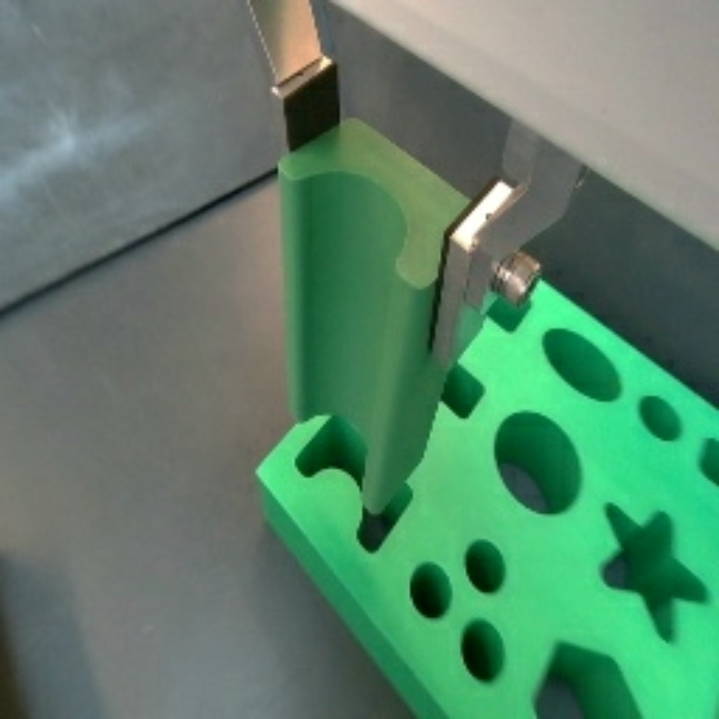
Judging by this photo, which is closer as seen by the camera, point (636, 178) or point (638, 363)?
point (636, 178)

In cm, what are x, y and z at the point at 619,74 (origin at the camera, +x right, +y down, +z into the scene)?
(3.9, -3.1, 6.3)

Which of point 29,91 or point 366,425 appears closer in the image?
point 366,425

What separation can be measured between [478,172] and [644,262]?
14.6 cm

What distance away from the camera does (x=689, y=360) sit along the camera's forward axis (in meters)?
0.31

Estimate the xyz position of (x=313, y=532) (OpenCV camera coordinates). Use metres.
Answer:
(-0.021, 0.070, 0.235)

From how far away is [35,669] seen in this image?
0.24 meters

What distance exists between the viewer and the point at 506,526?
24.0 centimetres

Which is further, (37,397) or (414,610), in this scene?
(37,397)

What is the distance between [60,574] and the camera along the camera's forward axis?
265 mm

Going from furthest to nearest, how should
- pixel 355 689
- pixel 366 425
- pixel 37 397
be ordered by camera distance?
pixel 37 397 > pixel 355 689 > pixel 366 425

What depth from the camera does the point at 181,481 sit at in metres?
0.30

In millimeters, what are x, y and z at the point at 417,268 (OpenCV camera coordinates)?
(17, -18, 114)

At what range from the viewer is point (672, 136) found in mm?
60

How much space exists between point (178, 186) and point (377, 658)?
1.164 feet

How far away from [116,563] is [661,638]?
0.30 meters

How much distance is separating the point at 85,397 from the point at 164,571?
0.13 metres

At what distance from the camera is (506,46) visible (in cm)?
7.2

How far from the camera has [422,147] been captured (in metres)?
0.43

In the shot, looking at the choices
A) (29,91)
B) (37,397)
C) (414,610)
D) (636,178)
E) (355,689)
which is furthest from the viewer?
(29,91)

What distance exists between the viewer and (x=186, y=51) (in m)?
0.42

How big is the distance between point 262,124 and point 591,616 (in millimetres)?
427

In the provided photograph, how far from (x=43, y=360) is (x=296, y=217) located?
0.979 feet
